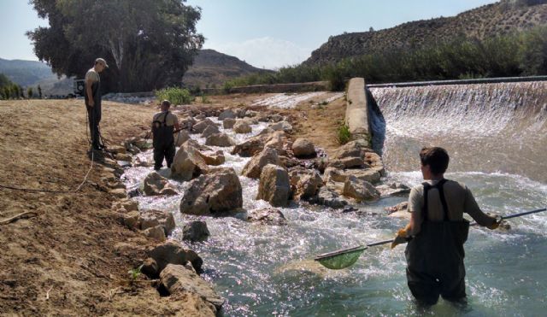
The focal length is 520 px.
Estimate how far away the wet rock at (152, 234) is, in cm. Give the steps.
Edges: (142, 233), (165, 233)
Physical size ≈ 24.6 cm
Size in pixels = 165 − 142 = 23 px
Distance = focal length × physical size ÷ size in pixels = 520 × 24.6 ÷ 23 = 556.2 cm
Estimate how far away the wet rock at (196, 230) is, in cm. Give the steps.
Edges: (182, 233), (210, 233)
Physical size ≈ 32.8 cm
Size in pixels = 210 − 182 = 28 px
Distance = focal length × physical size ÷ size in pixels = 520 × 32.8 ÷ 28 = 609.1 cm
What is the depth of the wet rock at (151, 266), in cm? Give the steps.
Edges: (150, 257), (150, 278)
Physical size ≈ 18.9 cm
Size in pixels = 278 − 257 = 21 px
Distance = focal length × physical size ÷ size in pixels = 520 × 18.9 ÷ 21 = 468.0 cm
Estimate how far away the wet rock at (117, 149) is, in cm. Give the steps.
Edges: (107, 149), (126, 149)
Physical size ≈ 37.6 cm
Size in pixels = 126 − 107 = 19 px
Distance = focal length × physical size ÷ size in pixels = 520 × 37.6 ÷ 19 = 1029.1 cm
